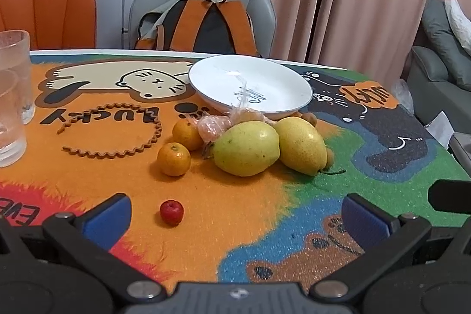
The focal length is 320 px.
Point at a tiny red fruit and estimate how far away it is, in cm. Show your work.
Position in the image: (171, 211)
Edges: (171, 199), (171, 227)
Size in the image = 227 - 199 = 28 px
True size ≈ 2.8 cm
Depth = focal length · true size / size in the image = 320 · 2.8 / 28 = 32.0 cm
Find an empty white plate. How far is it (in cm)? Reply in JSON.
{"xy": [276, 91], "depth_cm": 57.1}
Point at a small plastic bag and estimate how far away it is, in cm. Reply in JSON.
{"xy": [214, 126], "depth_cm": 39.0}
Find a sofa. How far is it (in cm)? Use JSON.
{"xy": [452, 65], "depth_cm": 181.1}
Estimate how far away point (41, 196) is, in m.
0.297
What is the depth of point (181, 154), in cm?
35.2
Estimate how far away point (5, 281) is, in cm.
5.1
